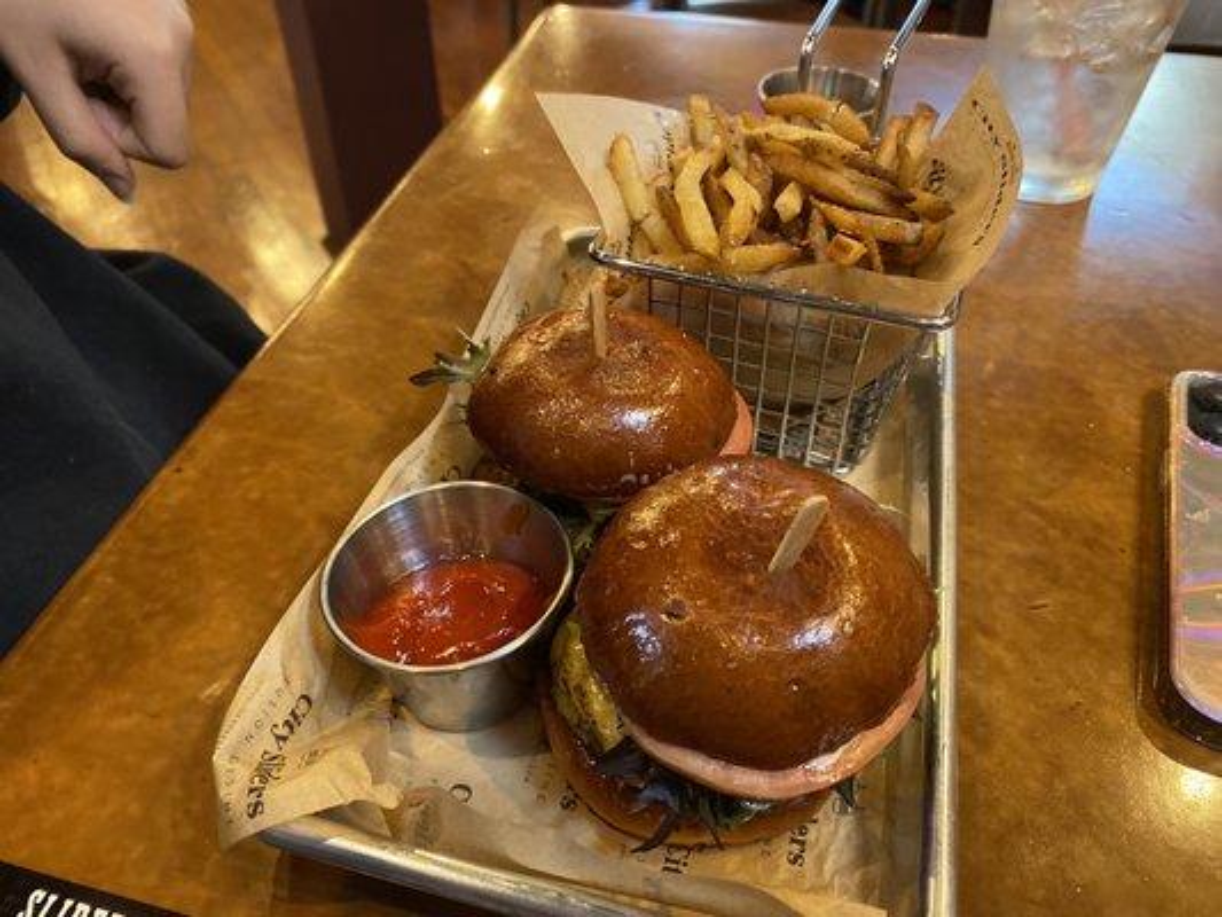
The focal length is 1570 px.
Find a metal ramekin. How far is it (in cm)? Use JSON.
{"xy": [436, 542], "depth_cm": 47.4}
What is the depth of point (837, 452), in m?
0.523
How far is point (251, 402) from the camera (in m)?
0.542
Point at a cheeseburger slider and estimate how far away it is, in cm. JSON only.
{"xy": [734, 654], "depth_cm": 38.7}
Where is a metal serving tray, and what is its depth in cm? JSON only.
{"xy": [920, 743], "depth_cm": 43.0}
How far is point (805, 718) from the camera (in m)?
0.388
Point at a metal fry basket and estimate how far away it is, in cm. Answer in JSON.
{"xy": [796, 356], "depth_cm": 50.6}
